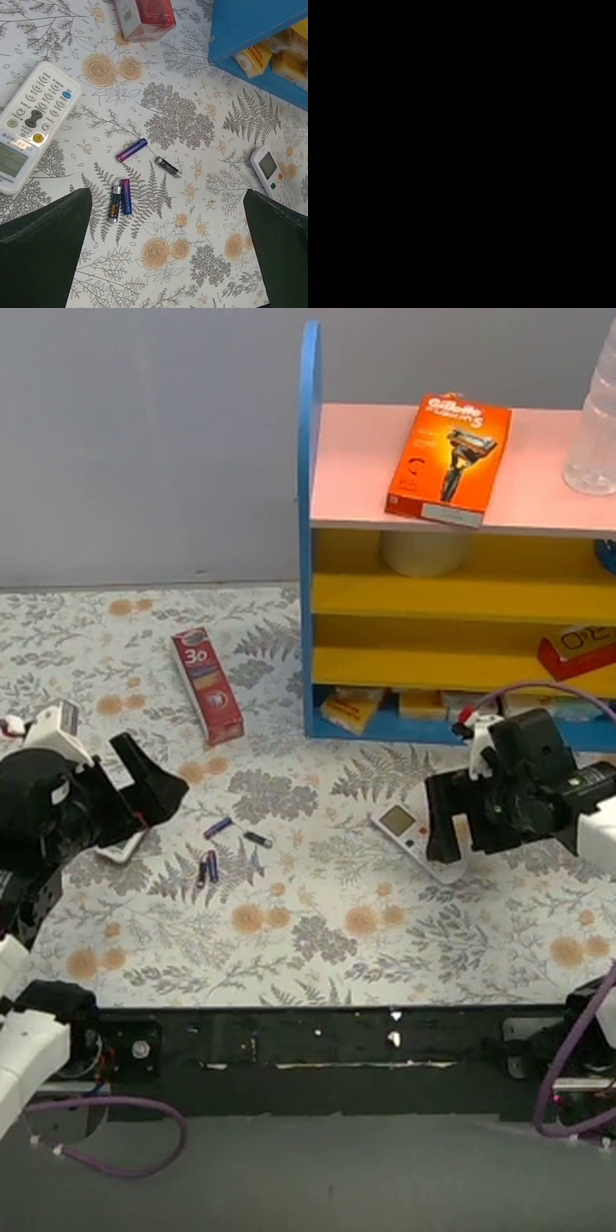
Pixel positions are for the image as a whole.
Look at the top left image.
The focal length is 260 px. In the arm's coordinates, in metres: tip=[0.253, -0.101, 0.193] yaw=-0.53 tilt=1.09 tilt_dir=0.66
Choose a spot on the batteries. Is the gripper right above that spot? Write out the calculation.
Batteries: pixel (132, 149)
Where the gripper would land: (78, 191)
Offset right in the image ≈ 0.058 m
Offset up in the image ≈ 0.050 m
Image right, in the arm's axes = (cos(yaw), sin(yaw)) = (cos(-0.53), sin(-0.53)) = (0.863, -0.506)
Image up, in the arm's axes = (-sin(yaw), cos(yaw)) = (0.506, 0.863)
Move = offset right × image right + offset up × image up = 0.058 × (0.863, -0.506) + 0.050 × (0.506, 0.863) = (0.075, 0.014) m
Goal = tip + move = (0.253, -0.101) + (0.075, 0.014) = (0.328, -0.087) m
Distance to move = √(0.075² + 0.014²) = 0.076 m
Lined up (within 0.02 m)? 0.076 ≥ 0.02, so no
